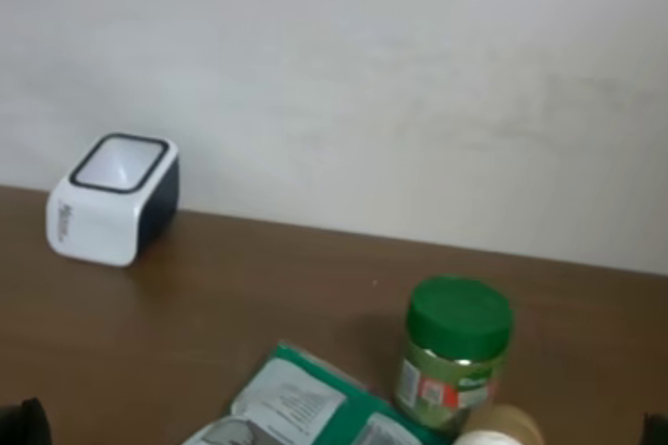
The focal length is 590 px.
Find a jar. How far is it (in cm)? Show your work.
Pixel: (457, 310)
Edges: (441, 428), (466, 278)
Size in pixels = √((466 - 441)² + (428 - 278)²) = 152 px
Real size ≈ 9.8 cm
Distance from the camera = focal length · real size / size in pixels = 590 · 9.8 / 152 = 38.0 cm
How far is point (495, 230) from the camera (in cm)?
63.0
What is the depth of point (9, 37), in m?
0.604
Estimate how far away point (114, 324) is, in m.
0.460
